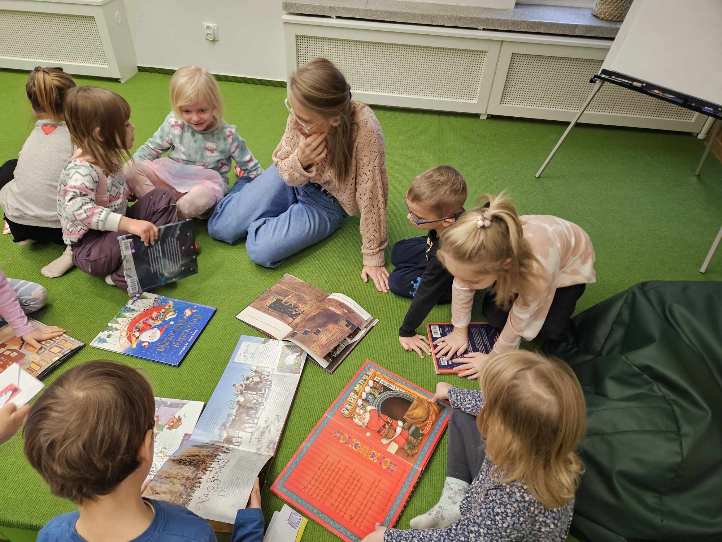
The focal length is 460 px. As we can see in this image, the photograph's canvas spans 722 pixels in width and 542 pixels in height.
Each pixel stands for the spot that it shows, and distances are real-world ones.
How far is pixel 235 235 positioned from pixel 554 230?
134cm

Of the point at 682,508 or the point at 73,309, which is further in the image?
the point at 73,309

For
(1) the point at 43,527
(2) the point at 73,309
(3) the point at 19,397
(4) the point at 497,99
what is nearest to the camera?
(1) the point at 43,527

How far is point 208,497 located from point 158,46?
11.2ft

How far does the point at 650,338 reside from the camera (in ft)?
4.32

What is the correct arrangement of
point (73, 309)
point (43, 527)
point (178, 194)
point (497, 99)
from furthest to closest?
point (497, 99) > point (178, 194) > point (73, 309) > point (43, 527)

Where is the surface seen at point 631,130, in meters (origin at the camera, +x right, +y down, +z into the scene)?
(1.91, -0.99, 3.22)

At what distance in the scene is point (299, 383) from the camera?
1.56 m

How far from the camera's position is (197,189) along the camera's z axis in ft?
6.80

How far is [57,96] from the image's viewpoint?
1701 millimetres

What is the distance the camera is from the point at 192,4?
3.20 meters

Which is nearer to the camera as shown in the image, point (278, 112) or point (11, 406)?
point (11, 406)

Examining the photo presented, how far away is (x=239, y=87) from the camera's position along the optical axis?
3.47 m

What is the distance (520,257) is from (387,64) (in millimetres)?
2287

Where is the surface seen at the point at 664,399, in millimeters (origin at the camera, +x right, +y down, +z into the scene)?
(771, 326, 1164)

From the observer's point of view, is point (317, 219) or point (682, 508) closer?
point (682, 508)

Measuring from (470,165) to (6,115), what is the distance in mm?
2974

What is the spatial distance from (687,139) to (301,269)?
289 centimetres

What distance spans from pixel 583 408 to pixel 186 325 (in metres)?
1.36

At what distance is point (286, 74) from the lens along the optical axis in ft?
11.2

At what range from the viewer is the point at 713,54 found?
2.00 meters

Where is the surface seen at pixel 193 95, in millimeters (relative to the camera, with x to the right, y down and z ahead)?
(-704, -736, 1923)

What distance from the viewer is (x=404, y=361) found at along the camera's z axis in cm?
165
